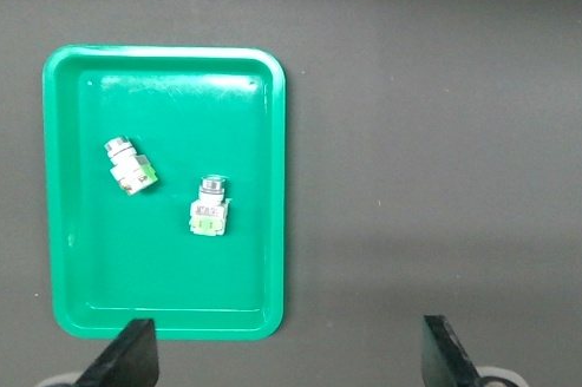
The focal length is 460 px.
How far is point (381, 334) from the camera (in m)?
0.560
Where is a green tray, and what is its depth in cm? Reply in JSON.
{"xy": [200, 110], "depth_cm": 52.8}
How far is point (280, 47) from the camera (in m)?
0.522
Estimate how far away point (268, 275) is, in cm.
53.1
